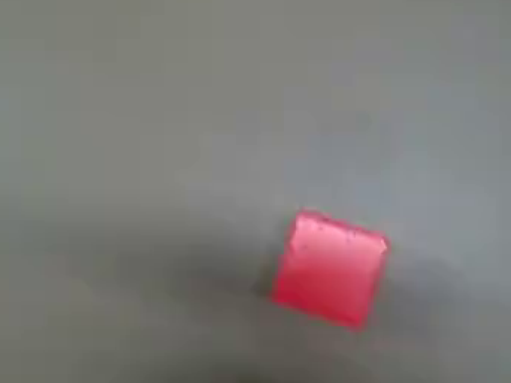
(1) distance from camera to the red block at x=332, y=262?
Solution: 0.299 metres.
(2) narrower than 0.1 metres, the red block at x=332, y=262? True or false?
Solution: True.
